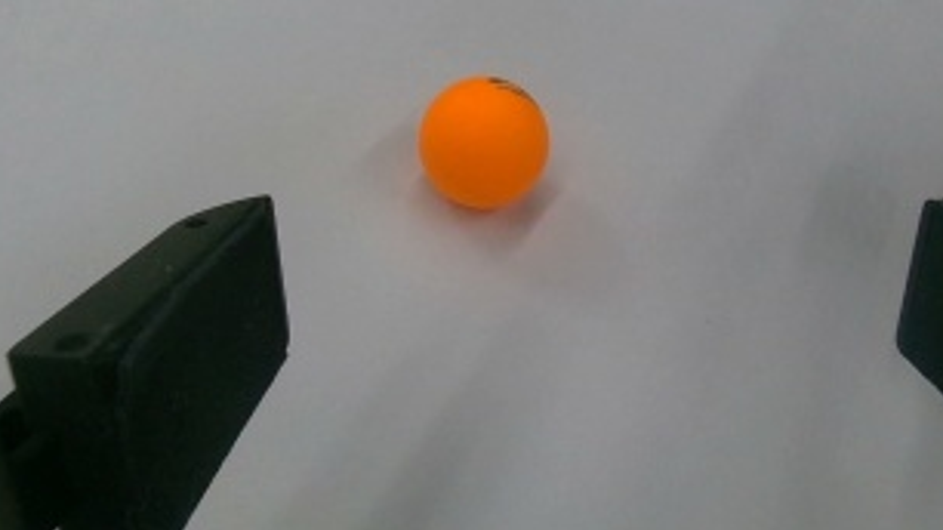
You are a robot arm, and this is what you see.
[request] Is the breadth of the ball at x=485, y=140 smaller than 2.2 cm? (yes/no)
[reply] no
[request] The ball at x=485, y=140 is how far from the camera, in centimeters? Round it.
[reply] 19 cm
